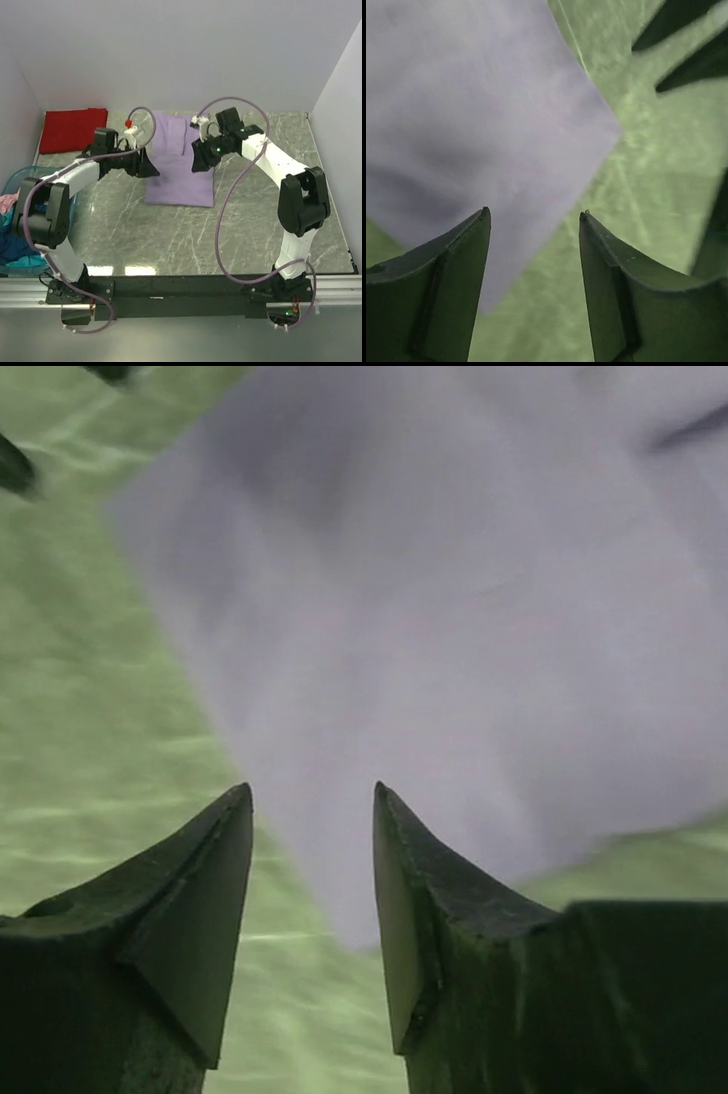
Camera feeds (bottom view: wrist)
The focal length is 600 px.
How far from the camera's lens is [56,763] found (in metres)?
0.33

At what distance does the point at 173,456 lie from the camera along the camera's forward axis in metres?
0.28

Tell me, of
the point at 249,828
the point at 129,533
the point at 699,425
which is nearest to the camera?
the point at 249,828

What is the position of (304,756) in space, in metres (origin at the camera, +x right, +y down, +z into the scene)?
(-0.029, 0.012, 0.282)

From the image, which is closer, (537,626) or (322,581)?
(537,626)

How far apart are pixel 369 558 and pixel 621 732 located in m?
0.13

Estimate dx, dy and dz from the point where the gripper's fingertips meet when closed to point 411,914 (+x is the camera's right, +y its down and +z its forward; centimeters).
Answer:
(2.0, 0.7, -7.0)

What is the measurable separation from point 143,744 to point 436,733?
15.5cm

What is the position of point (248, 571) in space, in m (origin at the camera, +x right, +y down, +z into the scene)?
(-0.055, -0.075, 0.279)

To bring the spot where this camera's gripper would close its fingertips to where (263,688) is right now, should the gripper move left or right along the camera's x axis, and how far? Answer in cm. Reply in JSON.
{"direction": "left", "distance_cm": 3.5}

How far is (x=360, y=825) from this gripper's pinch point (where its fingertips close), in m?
0.13

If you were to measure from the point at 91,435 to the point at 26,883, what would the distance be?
25.7 centimetres

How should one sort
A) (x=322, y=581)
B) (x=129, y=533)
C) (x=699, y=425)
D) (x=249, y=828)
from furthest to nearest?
(x=129, y=533) → (x=322, y=581) → (x=699, y=425) → (x=249, y=828)

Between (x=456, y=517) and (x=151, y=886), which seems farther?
(x=456, y=517)

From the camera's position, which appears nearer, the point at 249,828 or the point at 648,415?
the point at 249,828

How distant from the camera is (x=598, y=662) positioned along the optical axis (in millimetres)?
240

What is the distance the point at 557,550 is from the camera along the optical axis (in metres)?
0.24

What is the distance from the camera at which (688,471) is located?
0.735ft

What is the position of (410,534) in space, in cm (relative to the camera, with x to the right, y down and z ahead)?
(1.9, -8.3, 25.5)

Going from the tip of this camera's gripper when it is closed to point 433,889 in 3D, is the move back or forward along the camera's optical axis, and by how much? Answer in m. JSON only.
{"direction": "back", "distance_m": 0.064}

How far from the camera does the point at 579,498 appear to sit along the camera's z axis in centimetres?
23.5

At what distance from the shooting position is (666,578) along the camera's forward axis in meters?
0.23

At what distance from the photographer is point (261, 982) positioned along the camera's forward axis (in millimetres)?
305

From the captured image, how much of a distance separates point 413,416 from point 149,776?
0.21m

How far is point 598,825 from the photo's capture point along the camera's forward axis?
9.78 inches

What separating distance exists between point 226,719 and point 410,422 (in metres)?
0.16

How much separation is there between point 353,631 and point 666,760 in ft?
0.45
